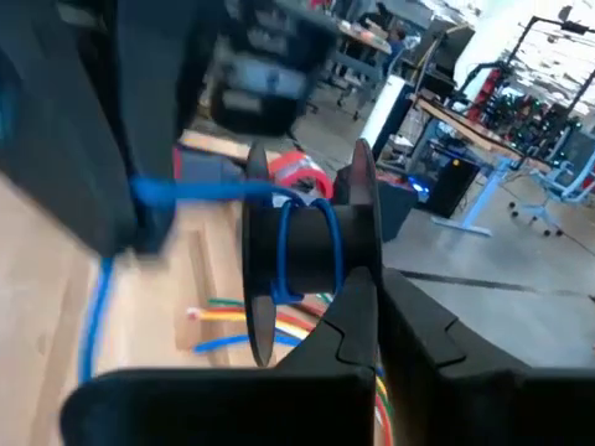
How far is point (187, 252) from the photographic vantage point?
46.1 centimetres

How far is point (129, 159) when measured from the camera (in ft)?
0.28

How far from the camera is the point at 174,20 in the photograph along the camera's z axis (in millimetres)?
108

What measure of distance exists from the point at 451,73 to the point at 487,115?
598 millimetres

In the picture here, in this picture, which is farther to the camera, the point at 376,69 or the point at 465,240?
the point at 376,69

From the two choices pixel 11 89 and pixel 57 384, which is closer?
pixel 11 89

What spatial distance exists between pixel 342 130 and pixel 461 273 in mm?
2403

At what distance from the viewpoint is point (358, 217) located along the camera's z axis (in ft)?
0.39

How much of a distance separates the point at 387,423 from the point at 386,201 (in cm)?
211.9

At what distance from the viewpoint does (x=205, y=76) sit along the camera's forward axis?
0.14 metres

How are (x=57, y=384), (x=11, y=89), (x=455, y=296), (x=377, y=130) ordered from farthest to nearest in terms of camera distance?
(x=377, y=130)
(x=455, y=296)
(x=57, y=384)
(x=11, y=89)

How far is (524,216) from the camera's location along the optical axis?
4.27 meters

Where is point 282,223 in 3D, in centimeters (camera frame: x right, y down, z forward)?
(-0.4, 0.0, 12.3)

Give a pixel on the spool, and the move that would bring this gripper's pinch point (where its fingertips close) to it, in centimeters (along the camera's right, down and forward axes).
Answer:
[299, 253], offset (-2.0, -0.8, 1.2)

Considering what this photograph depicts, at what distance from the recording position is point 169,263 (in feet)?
1.43

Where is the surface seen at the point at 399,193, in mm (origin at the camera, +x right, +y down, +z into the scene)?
(631, -179, 2398)

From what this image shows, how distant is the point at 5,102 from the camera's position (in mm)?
85
